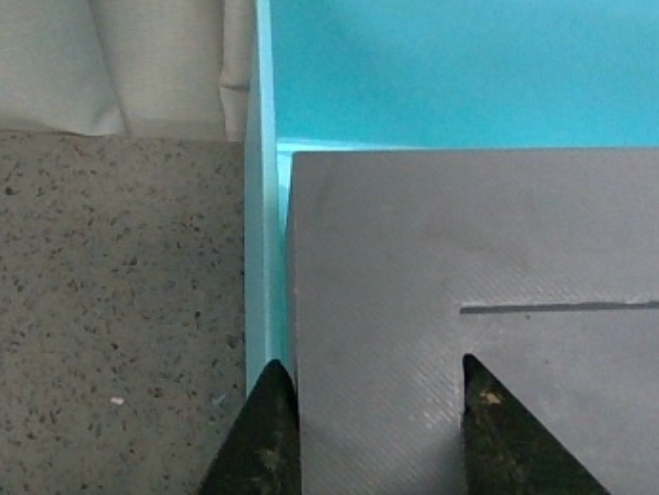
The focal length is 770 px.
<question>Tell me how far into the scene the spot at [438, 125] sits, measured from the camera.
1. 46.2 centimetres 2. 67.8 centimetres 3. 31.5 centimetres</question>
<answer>3</answer>
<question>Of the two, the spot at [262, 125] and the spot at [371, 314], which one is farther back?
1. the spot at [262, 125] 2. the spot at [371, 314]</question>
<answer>1</answer>
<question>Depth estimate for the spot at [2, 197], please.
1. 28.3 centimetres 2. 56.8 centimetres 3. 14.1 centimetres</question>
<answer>1</answer>
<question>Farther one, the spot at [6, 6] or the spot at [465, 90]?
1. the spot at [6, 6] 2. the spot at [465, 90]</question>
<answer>2</answer>
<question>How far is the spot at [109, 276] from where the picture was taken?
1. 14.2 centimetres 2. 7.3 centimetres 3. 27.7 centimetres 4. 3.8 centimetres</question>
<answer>3</answer>
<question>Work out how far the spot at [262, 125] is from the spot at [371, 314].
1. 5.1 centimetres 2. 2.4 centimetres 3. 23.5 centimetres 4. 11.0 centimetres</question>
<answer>4</answer>
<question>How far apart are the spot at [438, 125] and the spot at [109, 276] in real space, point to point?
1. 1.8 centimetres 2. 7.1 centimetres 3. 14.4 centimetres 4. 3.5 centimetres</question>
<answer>3</answer>
